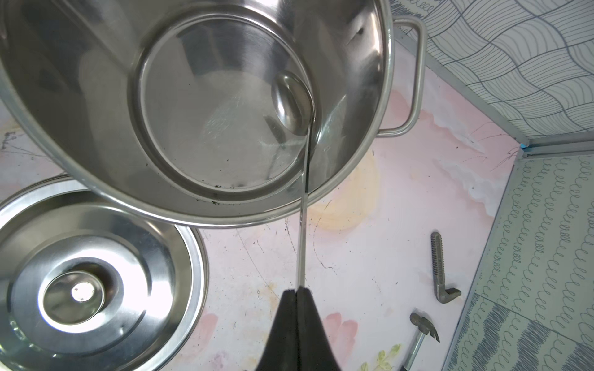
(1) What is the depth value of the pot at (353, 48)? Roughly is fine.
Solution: In this image, the depth of the pot at (353, 48) is roughly 21 centimeters.
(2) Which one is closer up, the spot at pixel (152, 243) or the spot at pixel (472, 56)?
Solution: In the depth comparison of the spot at pixel (152, 243) and the spot at pixel (472, 56), the closer one is the spot at pixel (152, 243).
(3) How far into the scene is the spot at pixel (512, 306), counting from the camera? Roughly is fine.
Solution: Seen from the camera, the spot at pixel (512, 306) lies at a depth of 42 centimeters.
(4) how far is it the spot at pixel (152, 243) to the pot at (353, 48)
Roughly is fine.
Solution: The distance from the spot at pixel (152, 243) to the pot at (353, 48) is 32 centimeters.
